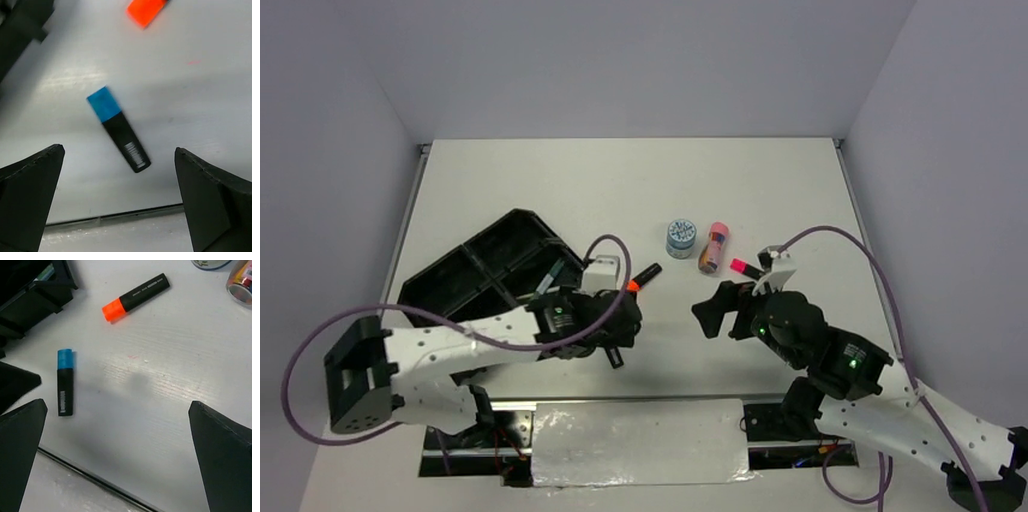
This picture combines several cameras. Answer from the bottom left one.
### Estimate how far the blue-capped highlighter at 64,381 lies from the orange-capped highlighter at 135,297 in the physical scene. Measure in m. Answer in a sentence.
The Euclidean distance from the orange-capped highlighter at 135,297 to the blue-capped highlighter at 64,381 measures 0.164 m.

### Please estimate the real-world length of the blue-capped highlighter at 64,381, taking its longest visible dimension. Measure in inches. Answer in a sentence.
At its longest, the blue-capped highlighter at 64,381 measures roughly 4.1 in.

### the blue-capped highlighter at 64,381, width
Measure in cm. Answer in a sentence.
A gripper closing on the blue-capped highlighter at 64,381 needs an opening of about 2.5 cm.

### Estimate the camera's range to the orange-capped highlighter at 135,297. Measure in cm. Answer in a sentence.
The range from the camera to the orange-capped highlighter at 135,297 is 36.0 cm.

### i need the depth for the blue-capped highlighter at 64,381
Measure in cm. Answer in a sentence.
From the viewpoint of this photo, the blue-capped highlighter at 64,381 is 38.5 cm away.

